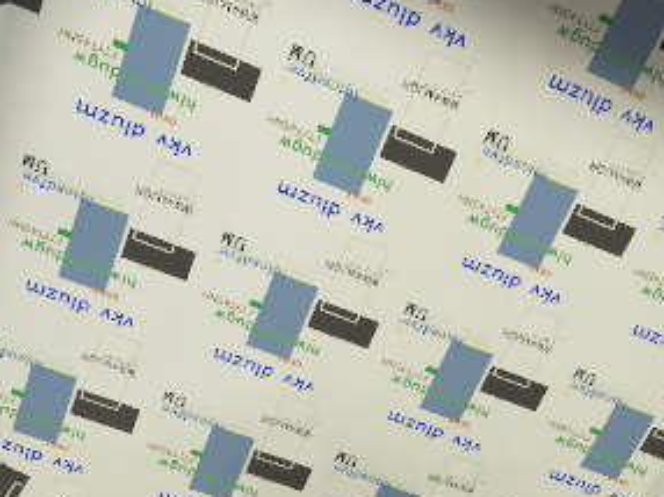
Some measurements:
Estimate the distance between the camera and the bin located at 351,240. Measure in centimetres. Answer in a sentence.
=> Looking through the camera, the bin located at 351,240 is about 27.5 centimetres away.
How far from the camera would you say the point at 154,133 is (centimetres)? Answer in a sentence.
=> The distance from the camera to the point at 154,133 is 26.8 centimetres.
How distant is the point at 152,284 from the bin located at 351,240 (centimetres)? Answer in a sentence.
=> A straight line from the bin located at 351,240 to the point at 152,284 would be 6.3 centimetres long.
how far is it the point at 498,354 to the point at 349,12
Measure in centimetres. Answer in a sentence.
=> From the point at 498,354 to the point at 349,12 it is 11.5 centimetres.
What's the camera depth reading for the point at 149,423 (centimetres)? Answer in a sentence.
=> The point at 149,423 is at a depth of 30.5 centimetres.
What's the as-the-crow-flies distance from the point at 149,423 to the point at 254,270 (centimetres)? Answer in a sentence.
=> distance from the point at 149,423 to the point at 254,270 is roughly 6.7 centimetres
Measure the point at 372,272 to the point at 154,133, straight line. Measure in centimetres. Answer in a sentence.
=> The point at 372,272 and the point at 154,133 are 7.5 centimetres apart.
